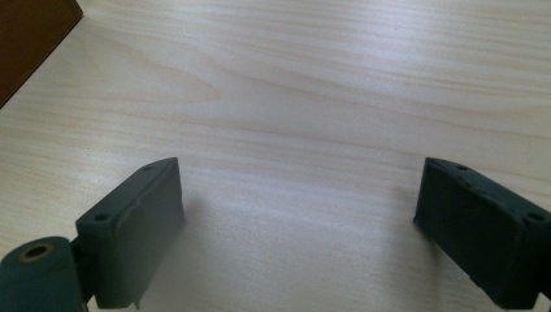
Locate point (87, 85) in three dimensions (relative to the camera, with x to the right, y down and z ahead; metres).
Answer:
(-0.087, -0.033, 0.130)

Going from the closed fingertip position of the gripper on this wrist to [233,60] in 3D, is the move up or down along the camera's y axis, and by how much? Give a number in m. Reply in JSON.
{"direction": "up", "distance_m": 0.053}

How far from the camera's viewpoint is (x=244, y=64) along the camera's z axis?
136 millimetres

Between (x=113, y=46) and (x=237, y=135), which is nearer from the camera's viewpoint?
(x=237, y=135)

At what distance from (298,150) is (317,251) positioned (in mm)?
40

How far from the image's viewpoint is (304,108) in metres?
0.124

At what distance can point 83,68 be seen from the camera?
0.135 metres

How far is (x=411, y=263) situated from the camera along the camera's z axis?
0.311ft

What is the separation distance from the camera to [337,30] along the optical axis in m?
0.146

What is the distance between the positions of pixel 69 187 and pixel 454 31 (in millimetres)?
192

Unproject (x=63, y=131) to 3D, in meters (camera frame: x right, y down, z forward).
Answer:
(-0.090, -0.010, 0.118)

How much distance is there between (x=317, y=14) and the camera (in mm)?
152

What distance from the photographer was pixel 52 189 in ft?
0.349

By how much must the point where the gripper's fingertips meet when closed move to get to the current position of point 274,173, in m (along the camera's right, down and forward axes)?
(-0.009, 0.000, -0.003)

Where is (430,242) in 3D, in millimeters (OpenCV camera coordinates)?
(54, 30, 98)

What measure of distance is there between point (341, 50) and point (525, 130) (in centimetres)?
8.7

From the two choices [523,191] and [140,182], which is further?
[523,191]

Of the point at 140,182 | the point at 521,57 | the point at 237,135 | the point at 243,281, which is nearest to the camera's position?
the point at 140,182

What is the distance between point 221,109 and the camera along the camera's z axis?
12.4cm

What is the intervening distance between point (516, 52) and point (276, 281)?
6.22 inches

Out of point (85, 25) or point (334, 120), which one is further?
point (85, 25)

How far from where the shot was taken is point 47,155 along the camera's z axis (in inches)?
4.46

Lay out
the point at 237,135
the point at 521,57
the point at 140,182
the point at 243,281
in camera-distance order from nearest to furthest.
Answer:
1. the point at 140,182
2. the point at 243,281
3. the point at 237,135
4. the point at 521,57

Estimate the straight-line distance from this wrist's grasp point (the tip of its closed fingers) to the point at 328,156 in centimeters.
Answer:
1.4

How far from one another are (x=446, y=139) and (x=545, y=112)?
0.049 m

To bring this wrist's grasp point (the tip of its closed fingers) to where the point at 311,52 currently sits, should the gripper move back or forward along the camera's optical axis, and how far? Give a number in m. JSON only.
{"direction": "forward", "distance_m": 0.027}

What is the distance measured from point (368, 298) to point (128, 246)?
73 mm
